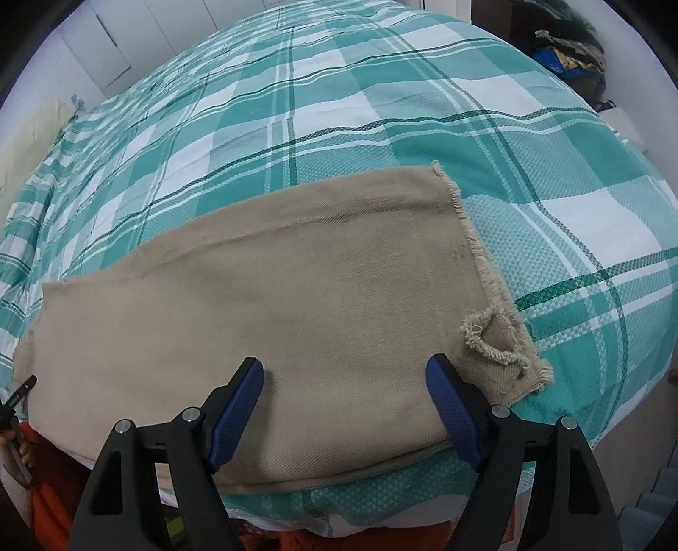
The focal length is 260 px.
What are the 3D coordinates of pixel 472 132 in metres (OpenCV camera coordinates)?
(0.107, -0.130, 0.165)

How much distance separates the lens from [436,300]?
0.112 metres

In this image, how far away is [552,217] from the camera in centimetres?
12.3

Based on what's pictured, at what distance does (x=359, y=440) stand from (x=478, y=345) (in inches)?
2.43

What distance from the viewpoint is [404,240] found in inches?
4.96

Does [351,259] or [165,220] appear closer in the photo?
[351,259]

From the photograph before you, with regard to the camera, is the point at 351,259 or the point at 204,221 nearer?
the point at 351,259

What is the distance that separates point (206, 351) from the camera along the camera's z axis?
12.8cm

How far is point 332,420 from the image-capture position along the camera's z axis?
9.9 cm

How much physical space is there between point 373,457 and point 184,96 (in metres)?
0.599

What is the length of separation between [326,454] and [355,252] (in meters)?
0.095

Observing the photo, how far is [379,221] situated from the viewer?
0.132m

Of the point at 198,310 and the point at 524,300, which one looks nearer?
the point at 524,300

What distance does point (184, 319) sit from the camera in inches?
5.51

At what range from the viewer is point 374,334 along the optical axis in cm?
11.2

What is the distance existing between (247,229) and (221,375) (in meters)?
0.086

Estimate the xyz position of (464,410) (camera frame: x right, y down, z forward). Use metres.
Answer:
(0.039, 0.038, 0.071)

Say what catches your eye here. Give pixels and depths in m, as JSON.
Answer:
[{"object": "pants", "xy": [276, 305], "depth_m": 0.128}, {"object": "frayed hem", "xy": [487, 271], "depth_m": 0.108}]
